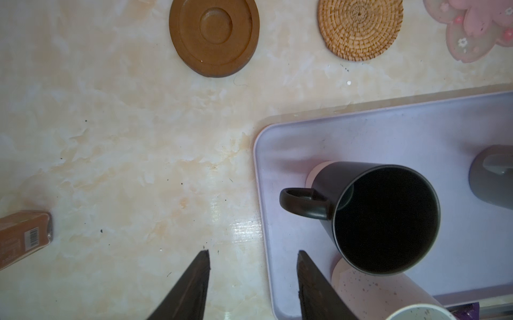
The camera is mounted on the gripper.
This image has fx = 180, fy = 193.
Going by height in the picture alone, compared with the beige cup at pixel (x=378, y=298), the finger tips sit higher.
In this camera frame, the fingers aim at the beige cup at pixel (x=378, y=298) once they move down.
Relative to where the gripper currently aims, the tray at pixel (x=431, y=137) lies 247mm right and 0mm up.
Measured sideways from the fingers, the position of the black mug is 136mm right.
